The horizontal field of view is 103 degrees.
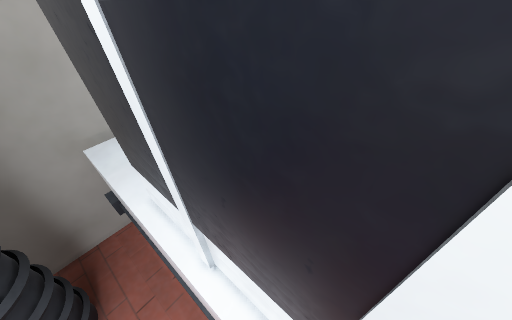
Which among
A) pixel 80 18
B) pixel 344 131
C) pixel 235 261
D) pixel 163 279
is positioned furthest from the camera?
pixel 163 279

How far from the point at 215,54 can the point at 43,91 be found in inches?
66.11

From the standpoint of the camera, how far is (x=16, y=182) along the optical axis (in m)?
1.314

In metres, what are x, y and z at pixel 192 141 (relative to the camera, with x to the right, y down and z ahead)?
(-0.091, -0.026, 0.294)

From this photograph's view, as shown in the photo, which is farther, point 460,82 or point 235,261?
point 235,261

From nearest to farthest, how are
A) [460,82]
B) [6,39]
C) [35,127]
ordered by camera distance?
[460,82] → [6,39] → [35,127]

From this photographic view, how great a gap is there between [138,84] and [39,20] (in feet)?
4.707

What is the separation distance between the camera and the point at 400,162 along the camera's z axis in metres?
0.116

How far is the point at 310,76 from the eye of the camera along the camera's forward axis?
0.125 meters

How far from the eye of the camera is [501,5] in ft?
0.224

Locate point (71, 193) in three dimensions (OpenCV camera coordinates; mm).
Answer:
(-1414, 257, 1573)

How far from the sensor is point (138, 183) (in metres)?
1.152

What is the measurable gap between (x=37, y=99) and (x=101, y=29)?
1.454 meters

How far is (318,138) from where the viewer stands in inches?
5.71

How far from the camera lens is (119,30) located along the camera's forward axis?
267 mm

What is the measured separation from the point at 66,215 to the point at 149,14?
6.729 ft

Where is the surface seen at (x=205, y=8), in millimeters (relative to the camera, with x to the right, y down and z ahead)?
(-38, -113, 153)

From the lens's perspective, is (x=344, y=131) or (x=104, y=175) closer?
(x=344, y=131)

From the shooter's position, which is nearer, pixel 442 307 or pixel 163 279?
pixel 442 307

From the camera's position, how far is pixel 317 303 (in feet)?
0.962

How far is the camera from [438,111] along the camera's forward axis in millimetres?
93

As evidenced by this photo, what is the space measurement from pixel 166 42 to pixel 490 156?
25.7 centimetres

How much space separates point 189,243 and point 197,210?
0.478 metres
